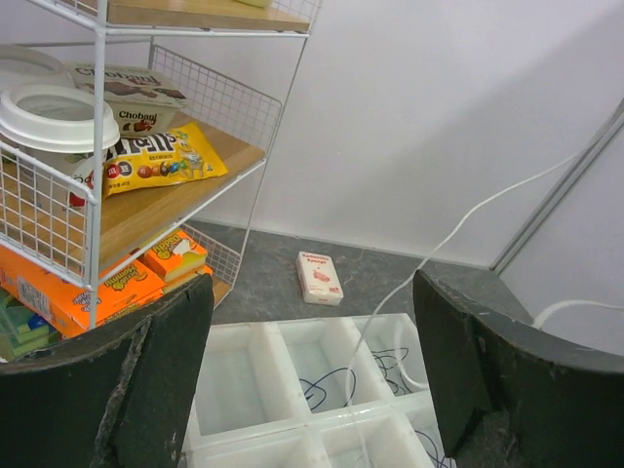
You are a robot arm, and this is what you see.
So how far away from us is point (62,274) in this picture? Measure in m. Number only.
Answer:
0.259
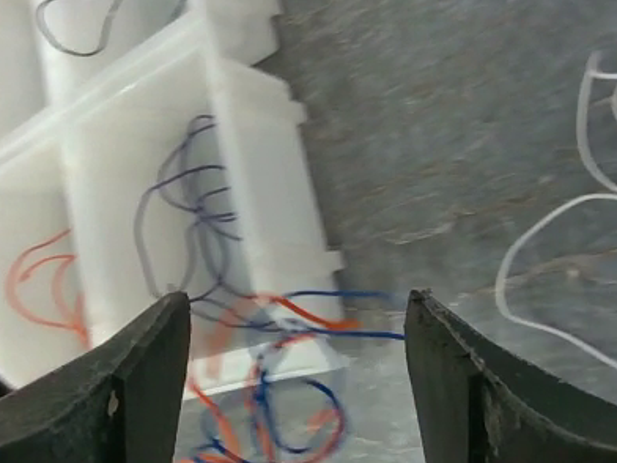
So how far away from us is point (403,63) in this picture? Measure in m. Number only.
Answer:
0.330
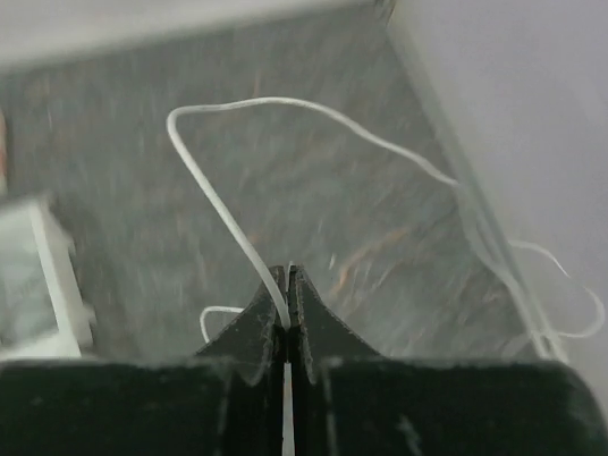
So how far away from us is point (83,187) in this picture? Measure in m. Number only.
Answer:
0.529
